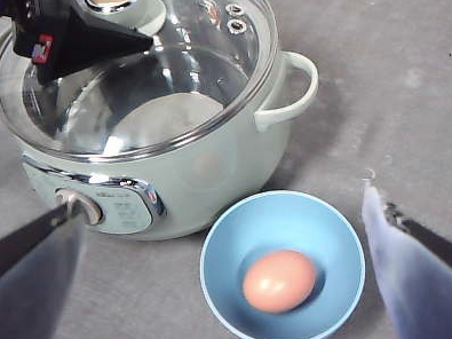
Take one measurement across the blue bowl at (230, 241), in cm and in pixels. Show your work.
Real size ≈ 12.1 cm
Edges: (200, 270), (364, 270)
Apparent size = 364 - 200 = 164 px
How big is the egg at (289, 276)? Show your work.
Real size ≈ 5.8 cm
Edges: (245, 298), (314, 264)
Apparent size = √((314 - 245)² + (298 - 264)²) = 77 px
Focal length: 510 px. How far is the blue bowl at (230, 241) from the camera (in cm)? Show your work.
Depth = focal length · real size / apparent size = 510 · 12.1 / 164 = 37.6 cm
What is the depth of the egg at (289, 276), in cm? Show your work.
Depth = focal length · real size / apparent size = 510 · 5.8 / 77 = 38.4 cm
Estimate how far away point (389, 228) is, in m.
0.116
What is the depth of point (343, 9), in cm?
63.9
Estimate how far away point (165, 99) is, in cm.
54.1
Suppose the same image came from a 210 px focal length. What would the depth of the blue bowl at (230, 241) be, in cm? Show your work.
Depth = focal length · real size / apparent size = 210 · 12.1 / 164 = 15.5 cm
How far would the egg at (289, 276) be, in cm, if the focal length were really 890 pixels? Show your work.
Depth = focal length · real size / apparent size = 890 · 5.8 / 77 = 67.0 cm
